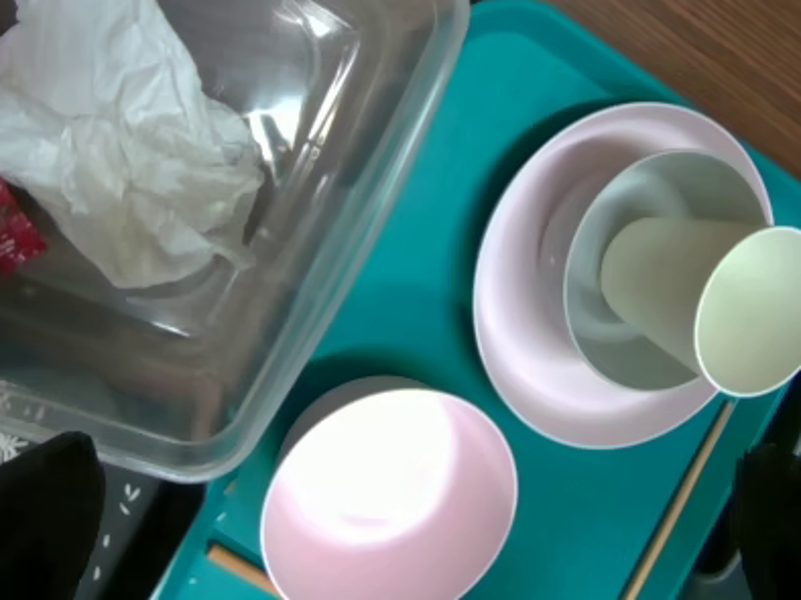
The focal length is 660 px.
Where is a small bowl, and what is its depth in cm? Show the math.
Position in the image: (393, 487)
Opposite edges: (271, 489), (517, 489)
Apparent size = 517 − 271 = 246 px
True size ≈ 11.7 cm
Distance from the camera = focal length × true size / apparent size = 660 × 11.7 / 246 = 31.4 cm
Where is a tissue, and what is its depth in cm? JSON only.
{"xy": [86, 114], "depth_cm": 24.0}
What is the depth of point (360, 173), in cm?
22.5
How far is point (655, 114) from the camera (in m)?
0.34
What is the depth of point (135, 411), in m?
0.23
